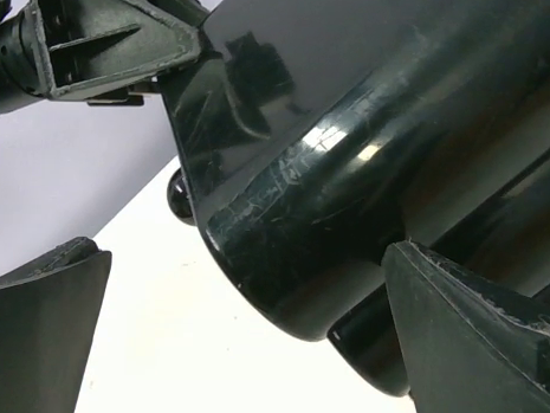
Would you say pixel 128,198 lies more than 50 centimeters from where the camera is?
yep

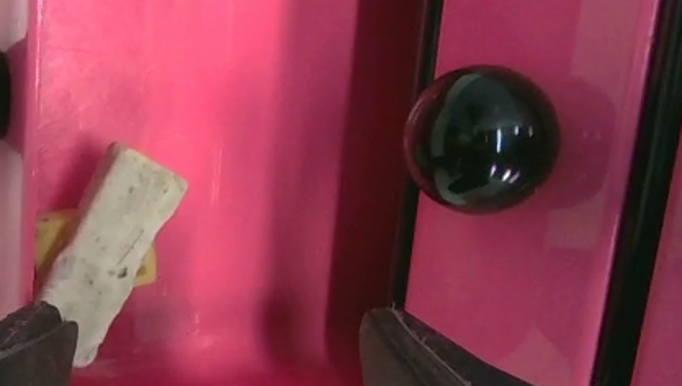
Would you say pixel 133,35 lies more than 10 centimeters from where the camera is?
yep

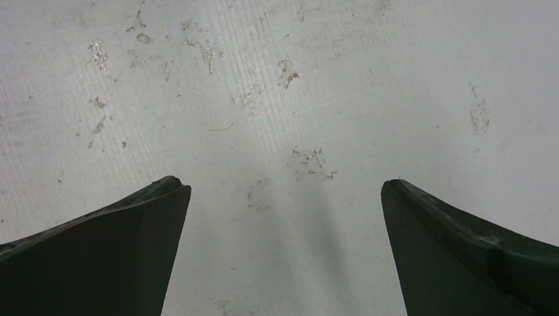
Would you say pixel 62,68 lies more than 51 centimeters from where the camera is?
nope

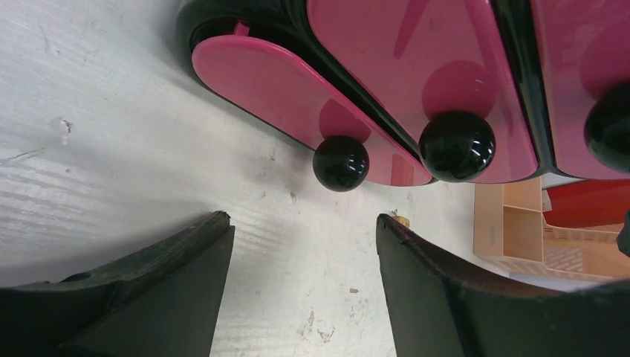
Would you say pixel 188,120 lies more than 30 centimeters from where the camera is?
nope

